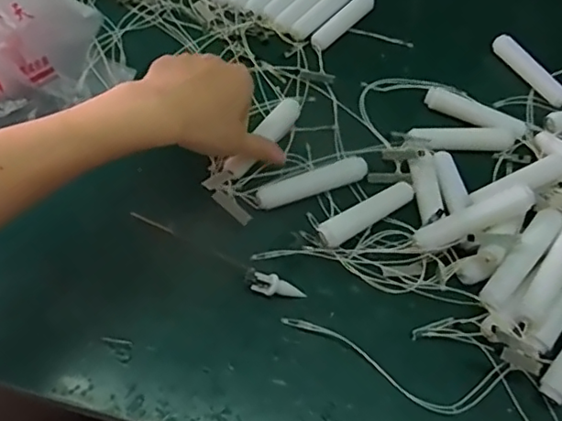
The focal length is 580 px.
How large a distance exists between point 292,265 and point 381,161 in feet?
0.39

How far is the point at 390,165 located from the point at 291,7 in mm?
197

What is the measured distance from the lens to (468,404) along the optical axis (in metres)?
0.36

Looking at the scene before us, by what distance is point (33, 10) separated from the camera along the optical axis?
44.2 cm

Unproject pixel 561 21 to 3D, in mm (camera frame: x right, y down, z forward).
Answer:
(293, -197, 594)

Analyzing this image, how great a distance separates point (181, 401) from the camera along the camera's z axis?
13.98 inches

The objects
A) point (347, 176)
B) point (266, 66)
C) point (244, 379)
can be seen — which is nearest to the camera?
point (244, 379)

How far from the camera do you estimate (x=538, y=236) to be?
0.40 meters

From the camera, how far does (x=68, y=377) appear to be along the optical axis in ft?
1.17

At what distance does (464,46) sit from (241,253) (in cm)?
32.2

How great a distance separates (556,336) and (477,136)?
0.17 metres

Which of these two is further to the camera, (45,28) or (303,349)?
(45,28)

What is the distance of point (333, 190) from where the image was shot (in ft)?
1.49

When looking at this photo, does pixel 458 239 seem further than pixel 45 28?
No

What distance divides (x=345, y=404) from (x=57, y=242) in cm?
22.4

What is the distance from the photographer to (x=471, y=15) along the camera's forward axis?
592 mm

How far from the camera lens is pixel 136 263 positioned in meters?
0.41

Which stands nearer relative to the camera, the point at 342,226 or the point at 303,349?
the point at 303,349

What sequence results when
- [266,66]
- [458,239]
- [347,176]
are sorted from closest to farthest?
1. [458,239]
2. [347,176]
3. [266,66]

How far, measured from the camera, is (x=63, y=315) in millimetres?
380

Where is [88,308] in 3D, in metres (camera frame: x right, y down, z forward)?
(-0.128, 0.065, 0.385)

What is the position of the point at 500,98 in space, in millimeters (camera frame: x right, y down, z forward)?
(202, -104, 528)

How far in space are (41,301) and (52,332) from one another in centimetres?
2.4
